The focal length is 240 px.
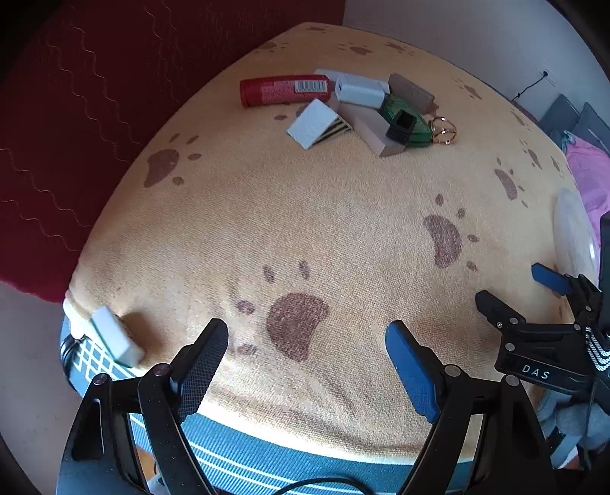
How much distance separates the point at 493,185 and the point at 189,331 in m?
0.324

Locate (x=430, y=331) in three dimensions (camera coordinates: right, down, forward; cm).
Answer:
(9.0, 5.2, 14.6)

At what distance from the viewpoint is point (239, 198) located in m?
0.169

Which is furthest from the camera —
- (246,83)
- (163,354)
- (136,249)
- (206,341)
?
(246,83)

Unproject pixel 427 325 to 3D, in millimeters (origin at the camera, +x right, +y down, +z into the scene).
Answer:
(88, 48, 148)

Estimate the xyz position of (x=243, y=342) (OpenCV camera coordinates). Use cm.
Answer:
(-3.9, 5.3, 13.9)

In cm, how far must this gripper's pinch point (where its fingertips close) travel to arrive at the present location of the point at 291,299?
2.3

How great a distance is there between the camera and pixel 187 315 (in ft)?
0.464

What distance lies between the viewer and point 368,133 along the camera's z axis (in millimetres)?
180

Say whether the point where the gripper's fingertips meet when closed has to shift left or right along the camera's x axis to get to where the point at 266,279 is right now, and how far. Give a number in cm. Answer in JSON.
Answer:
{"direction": "left", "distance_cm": 2.5}

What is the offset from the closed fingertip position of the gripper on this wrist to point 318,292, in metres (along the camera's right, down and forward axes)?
(0.009, -0.013, 0.021)

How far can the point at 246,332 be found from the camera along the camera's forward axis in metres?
0.141

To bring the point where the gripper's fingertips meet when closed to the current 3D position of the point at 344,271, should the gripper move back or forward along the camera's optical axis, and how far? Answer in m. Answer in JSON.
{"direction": "forward", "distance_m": 0.026}

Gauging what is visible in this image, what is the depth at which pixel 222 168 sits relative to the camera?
177 millimetres

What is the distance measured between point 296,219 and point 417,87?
224 millimetres

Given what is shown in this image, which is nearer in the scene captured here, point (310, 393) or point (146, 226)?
point (310, 393)

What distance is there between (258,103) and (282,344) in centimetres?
21.8

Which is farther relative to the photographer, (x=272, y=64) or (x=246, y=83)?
(x=272, y=64)

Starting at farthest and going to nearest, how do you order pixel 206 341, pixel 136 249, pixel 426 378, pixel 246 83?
pixel 246 83 → pixel 136 249 → pixel 206 341 → pixel 426 378

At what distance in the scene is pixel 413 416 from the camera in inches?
5.00

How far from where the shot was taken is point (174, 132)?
0.191 metres

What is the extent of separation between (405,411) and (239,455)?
0.394 feet

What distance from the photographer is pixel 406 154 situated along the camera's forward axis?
0.632 feet

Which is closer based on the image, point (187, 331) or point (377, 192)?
point (187, 331)

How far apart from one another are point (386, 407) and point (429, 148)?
23.7 cm

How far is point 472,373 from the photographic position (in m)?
0.137

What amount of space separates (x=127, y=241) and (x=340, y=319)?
17.8cm
